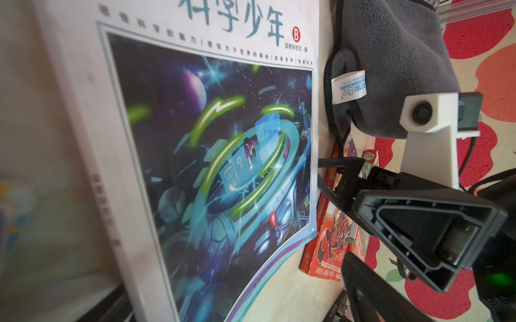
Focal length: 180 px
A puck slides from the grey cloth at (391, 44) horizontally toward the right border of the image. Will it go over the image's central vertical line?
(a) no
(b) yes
a
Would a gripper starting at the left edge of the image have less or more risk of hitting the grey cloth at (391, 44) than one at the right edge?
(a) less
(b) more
a
